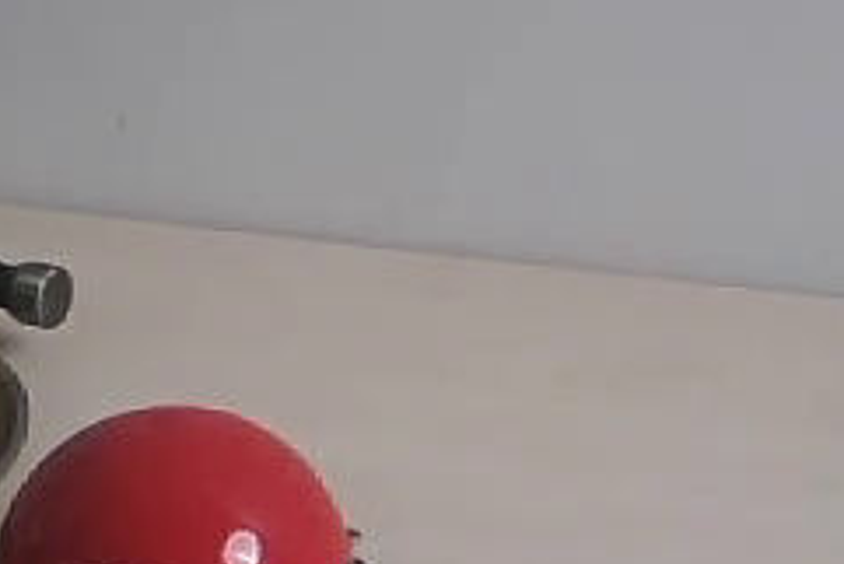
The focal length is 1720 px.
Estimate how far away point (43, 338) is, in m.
0.68
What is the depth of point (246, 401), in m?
0.63
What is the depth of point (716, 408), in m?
0.62
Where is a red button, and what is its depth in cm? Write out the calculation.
Pixel: (173, 530)
Endpoints: (1, 530), (344, 530)
Apparent size = 344 - 1 = 343 px
True size ~ 8.8 cm
Distance from the camera = focal length * true size / apparent size = 1720 * 8.8 / 343 = 44.1 cm
